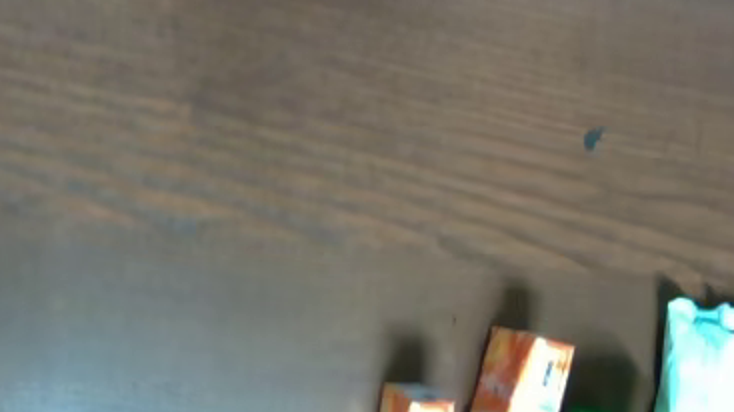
what's the real distance the spot at column 583, row 183 to the spot at column 357, row 73
[m]
0.160m
Which of these two is further from the camera: the spot at column 583, row 183, the spot at column 311, row 381?
The spot at column 583, row 183
how about the spot at column 515, row 341, is it farther than 0.2m from the camera
(yes/no)
Yes
camera to the spot at column 169, row 43 distance pls
[m]
0.350m
The spot at column 491, row 187 — depth? [m]
0.400m
What is the depth value of the spot at column 357, row 73? [m]
0.380m
How much distance separates the camera from the spot at column 167, row 359? [m]
0.339m
Compute the norm of the vector from the spot at column 169, row 43 to the spot at column 491, row 187. [m]
0.204m
